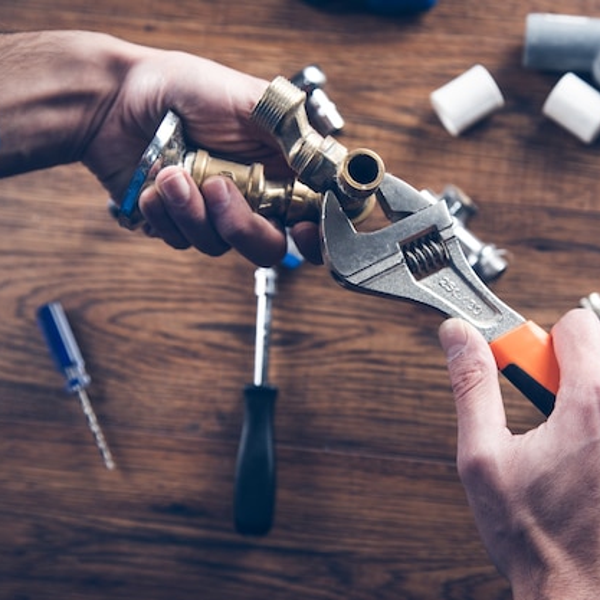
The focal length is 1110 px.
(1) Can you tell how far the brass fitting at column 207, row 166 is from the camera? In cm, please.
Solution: Roughly 60.5 cm.
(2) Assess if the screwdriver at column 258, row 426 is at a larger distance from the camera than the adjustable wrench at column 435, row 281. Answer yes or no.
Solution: Yes.
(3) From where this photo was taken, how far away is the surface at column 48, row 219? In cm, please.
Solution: Roughly 72.3 cm.
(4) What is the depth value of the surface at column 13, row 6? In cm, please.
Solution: Roughly 73.2 cm.
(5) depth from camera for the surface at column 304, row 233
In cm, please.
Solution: Roughly 63.9 cm.
